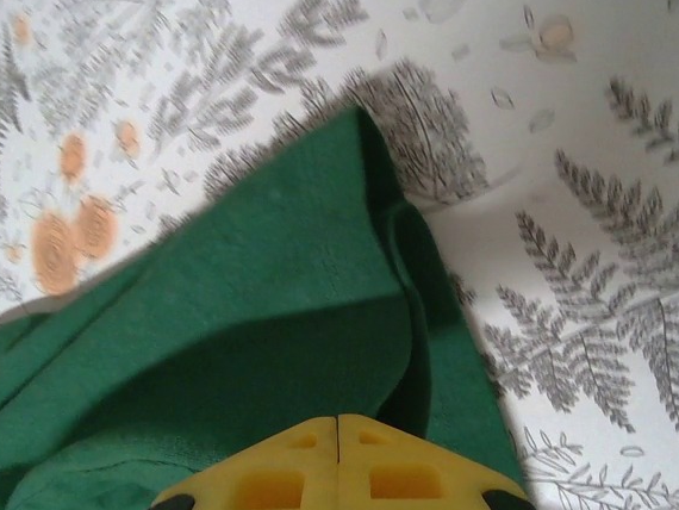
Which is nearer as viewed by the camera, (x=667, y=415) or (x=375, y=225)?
(x=667, y=415)

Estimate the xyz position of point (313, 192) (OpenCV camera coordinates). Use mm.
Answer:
(-8, -20, 152)

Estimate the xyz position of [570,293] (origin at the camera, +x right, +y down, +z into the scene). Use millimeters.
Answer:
(61, 10, 122)

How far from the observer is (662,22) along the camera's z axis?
0.356ft

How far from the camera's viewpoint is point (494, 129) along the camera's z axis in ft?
0.42

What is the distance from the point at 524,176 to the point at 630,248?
31 millimetres

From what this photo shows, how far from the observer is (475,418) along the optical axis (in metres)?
0.14

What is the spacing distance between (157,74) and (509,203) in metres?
0.15

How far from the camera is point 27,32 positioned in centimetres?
24.2

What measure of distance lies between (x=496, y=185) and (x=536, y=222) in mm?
15

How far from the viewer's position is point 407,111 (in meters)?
0.14

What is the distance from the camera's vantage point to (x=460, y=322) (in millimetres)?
136

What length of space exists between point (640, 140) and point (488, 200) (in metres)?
0.04

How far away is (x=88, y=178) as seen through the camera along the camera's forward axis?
0.738ft

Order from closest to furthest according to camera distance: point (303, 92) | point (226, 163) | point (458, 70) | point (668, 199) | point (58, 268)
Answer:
1. point (668, 199)
2. point (458, 70)
3. point (303, 92)
4. point (226, 163)
5. point (58, 268)

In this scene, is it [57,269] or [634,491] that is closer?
[634,491]

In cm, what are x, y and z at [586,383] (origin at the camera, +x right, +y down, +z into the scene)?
(6.5, 3.4, 12.2)

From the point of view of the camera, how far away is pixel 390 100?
14.4 cm

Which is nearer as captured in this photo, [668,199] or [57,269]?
[668,199]

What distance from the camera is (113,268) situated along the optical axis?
22.1 centimetres

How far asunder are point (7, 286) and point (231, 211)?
7.84 inches

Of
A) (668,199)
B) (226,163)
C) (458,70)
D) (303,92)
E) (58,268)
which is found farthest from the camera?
(58,268)

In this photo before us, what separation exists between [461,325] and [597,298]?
3.6cm
